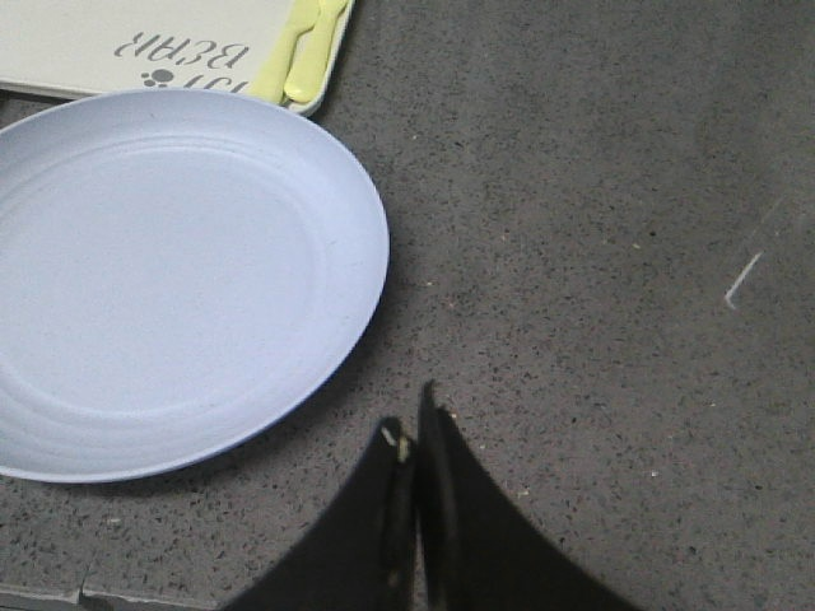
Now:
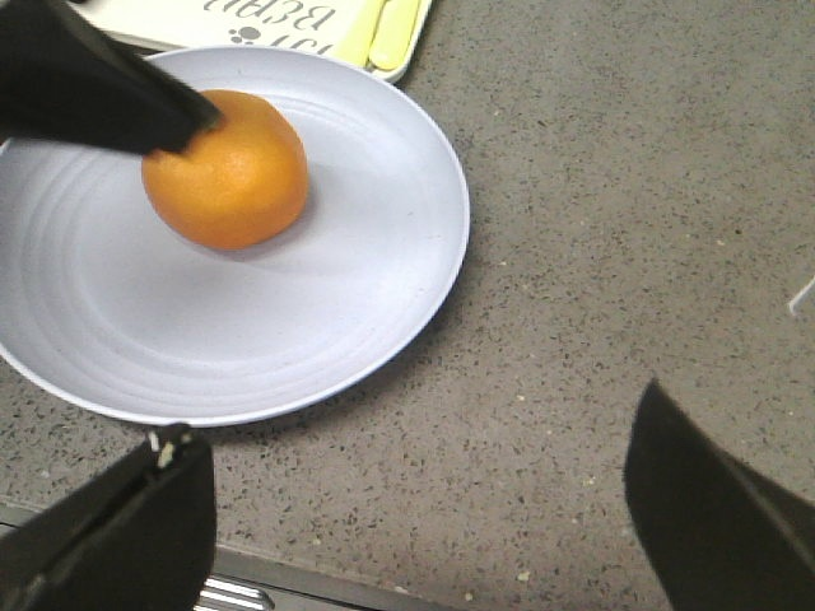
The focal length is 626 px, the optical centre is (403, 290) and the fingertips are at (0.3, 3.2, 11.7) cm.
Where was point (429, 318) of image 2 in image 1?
[352, 346]
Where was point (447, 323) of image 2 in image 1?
[377, 349]
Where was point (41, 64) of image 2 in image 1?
out of view
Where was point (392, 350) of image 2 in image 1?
[317, 382]
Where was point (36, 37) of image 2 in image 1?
out of view
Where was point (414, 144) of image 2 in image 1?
[332, 174]
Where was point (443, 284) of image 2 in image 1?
[366, 310]
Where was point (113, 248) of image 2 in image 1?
[29, 303]
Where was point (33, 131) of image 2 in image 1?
out of view
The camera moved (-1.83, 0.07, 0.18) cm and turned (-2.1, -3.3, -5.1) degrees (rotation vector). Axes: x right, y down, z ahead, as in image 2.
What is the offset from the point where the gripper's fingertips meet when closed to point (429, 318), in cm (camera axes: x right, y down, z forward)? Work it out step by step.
In image 1: (352, 346)
Lens distortion: small
Without the rotation = (352, 346) rotated by (2.1, 3.3, 5.1) degrees = (384, 320)
Shift in x = 384 − 429 = -45 px
Pixels from centre = 384 − 403 = -19 px
Depth = (focal length × move right − pixels from centre × move ahead) ÷ shift = (626 × (-1.83) − (-19) × 0.18) ÷ (-45) = (-1145.58 − (-3.42)) ÷ (-45) = -1142.16 ÷ (-45) = 25.4 cm
Right of the camera = (x − centre x) × depth ÷ focal length = (429 − 403) × 25.4 ÷ 626 = 1.1 cm
Down from the camera = (y − centre y) × depth ÷ focal length = (318 − 290) × 25.4 ÷ 626 = 1.1 cm
From the fingertips = (right, down, depth) − fingertips = (1.1, 1.1, 25.4) − (0.3, 3.2, 11.7) = (0.8, -2.1, 13.7) cm
Between the fingers? no
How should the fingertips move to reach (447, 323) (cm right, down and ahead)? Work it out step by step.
In image 1: (377, 349)
Lens distortion: small
Without the rotation = (377, 349) rotated by (2.1, 3.3, 5.1) degrees = (409, 325)
Shift in x = 409 − 447 = -38 px
Pixels from centre = 409 − 403 = 6 px
Depth = (focal length × move right − pixels from centre × move ahead) ÷ shift = (626 × (-1.83) − 6 × 0.18) ÷ (-38) = (-1145.58 − 1.08) ÷ (-38) = -1146.66 ÷ (-38) = 30.2 cm
Right of the camera = (x − centre x) × depth ÷ focal length = (447 − 403) × 30.2 ÷ 626 = 2.1 cm
Down from the camera = (y − centre y) × depth ÷ focal length = (323 − 290) × 30.2 ÷ 626 = 1.6 cm
From the fingertips = (right, down, depth) − fingertips = (2.1, 1.6, 30.2) − (0.3, 3.2, 11.7) = (1.8, -1.6, 18.5) cm
Between the fingers? no
